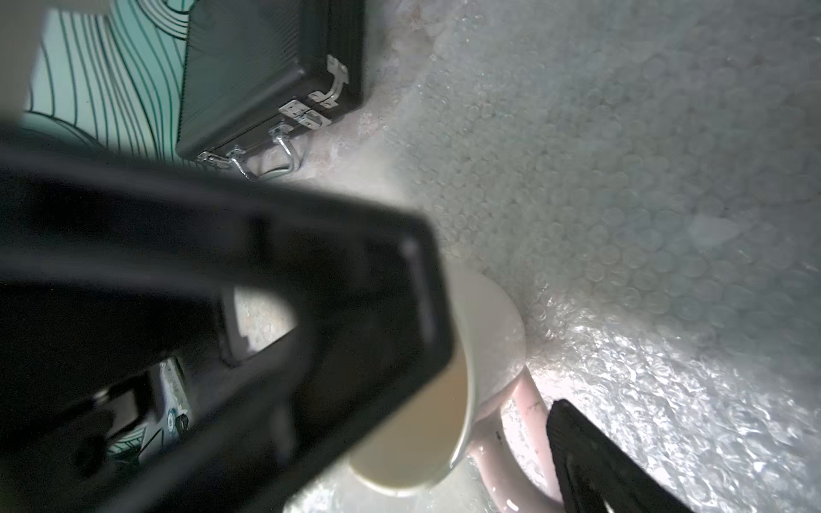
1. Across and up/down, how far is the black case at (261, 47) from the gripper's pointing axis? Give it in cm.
To line the gripper up with the black case at (261, 47) in its own frame, it should move 15.3 cm to the left and 13.0 cm up.
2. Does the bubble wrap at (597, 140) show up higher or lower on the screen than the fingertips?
In the photo, the bubble wrap at (597, 140) appears higher than the fingertips.
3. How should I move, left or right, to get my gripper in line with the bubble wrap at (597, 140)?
I'm going with right.
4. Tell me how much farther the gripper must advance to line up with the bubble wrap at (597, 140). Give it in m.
Around 0.114 m to go.
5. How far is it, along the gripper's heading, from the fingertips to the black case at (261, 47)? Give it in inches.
About 10.4 in.
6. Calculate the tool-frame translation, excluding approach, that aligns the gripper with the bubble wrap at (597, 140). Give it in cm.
It's 10.1 cm to the right and 6.8 cm up.
